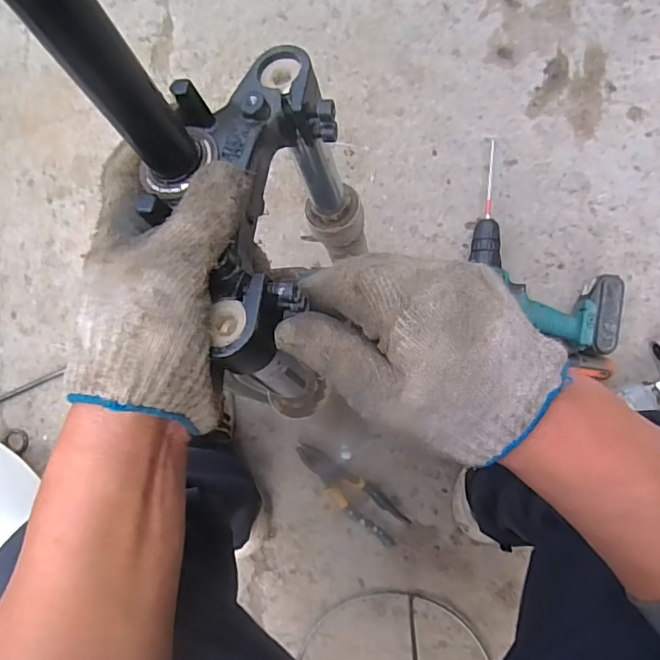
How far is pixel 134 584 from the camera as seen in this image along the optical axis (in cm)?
24.2

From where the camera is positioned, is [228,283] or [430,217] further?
[430,217]

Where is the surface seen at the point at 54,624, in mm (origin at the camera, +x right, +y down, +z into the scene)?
(-118, 126, 225)

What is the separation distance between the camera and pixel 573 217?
79.1 cm

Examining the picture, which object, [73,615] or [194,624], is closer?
[73,615]

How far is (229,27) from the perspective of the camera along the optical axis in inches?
33.88

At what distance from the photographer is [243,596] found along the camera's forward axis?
2.477 feet

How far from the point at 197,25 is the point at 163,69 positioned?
0.316 feet

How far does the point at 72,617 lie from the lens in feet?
0.746

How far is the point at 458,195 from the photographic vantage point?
808mm

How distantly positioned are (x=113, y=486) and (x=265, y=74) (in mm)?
231

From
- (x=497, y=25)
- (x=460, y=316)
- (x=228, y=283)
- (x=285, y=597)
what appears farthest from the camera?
(x=497, y=25)

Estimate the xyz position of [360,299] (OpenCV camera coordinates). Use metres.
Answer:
(0.014, -0.014, 0.244)

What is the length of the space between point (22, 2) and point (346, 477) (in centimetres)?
67.6

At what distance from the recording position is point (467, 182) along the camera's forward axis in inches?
31.86

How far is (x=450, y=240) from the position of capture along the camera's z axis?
0.794 metres

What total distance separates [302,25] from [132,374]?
2.649ft

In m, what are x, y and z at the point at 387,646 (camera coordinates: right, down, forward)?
(0.080, 0.443, 0.736)

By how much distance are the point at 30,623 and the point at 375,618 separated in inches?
24.23

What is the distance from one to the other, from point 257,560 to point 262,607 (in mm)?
67

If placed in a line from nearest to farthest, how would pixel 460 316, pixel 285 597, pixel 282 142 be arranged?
pixel 460 316 → pixel 282 142 → pixel 285 597

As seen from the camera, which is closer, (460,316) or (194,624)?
(460,316)

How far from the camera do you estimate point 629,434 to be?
0.787ft
